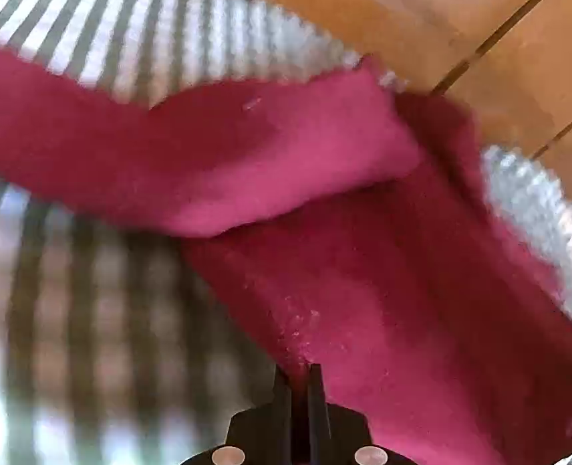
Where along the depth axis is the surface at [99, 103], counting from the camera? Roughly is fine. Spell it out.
Two hundred five millimetres.
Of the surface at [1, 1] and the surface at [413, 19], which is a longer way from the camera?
The surface at [413, 19].
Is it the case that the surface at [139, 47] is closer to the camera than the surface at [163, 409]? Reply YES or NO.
NO.
